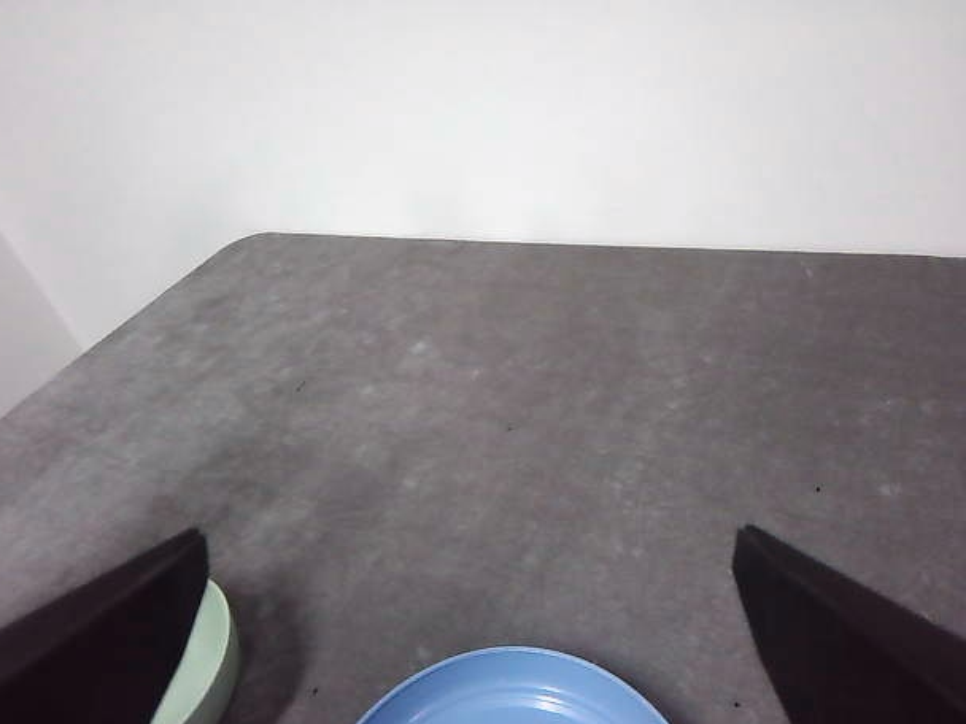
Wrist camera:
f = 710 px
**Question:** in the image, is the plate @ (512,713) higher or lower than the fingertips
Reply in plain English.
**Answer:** The plate @ (512,713) is lower in the image.

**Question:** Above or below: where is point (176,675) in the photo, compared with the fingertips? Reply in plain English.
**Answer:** In the photo, point (176,675) is below the fingertips.

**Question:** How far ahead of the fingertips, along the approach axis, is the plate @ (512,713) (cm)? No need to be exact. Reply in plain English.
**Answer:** The gripper's remaining advance to be level with the plate @ (512,713) is 21 cm.

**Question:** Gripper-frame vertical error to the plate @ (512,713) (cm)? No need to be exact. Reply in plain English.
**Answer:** The up/down move of the end effector in its own frame that lines it up with the plate @ (512,713) is 26 cm down.

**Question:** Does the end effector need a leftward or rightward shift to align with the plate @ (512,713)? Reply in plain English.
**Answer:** Relative to my fingers, the plate @ (512,713) is on my right.

